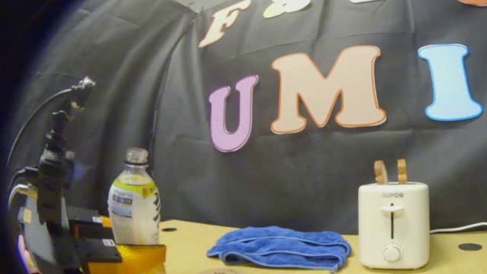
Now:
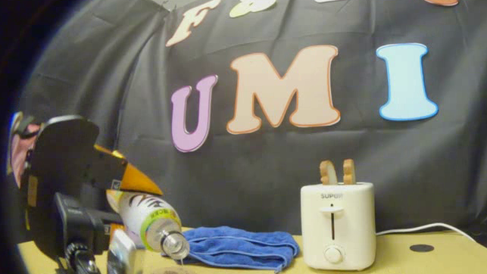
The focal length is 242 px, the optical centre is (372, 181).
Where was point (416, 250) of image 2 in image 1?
[464, 249]
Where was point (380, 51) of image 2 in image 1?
[422, 51]
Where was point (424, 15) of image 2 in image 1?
[460, 15]
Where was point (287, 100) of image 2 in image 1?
[332, 100]
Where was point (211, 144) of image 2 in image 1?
[254, 145]
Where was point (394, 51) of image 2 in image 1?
[435, 52]
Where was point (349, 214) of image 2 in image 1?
[408, 213]
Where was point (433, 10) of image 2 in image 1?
[468, 10]
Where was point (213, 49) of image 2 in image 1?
[250, 50]
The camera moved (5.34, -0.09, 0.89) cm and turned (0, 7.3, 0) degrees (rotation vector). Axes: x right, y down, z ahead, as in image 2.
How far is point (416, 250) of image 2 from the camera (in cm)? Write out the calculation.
Same point in image 1: (464, 249)
Lens distortion: too large to triangulate
Estimated depth: about 57.3 cm
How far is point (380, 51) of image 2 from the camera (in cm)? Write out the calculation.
Same point in image 1: (422, 51)
Lens distortion: too large to triangulate
Estimated depth: about 72.9 cm
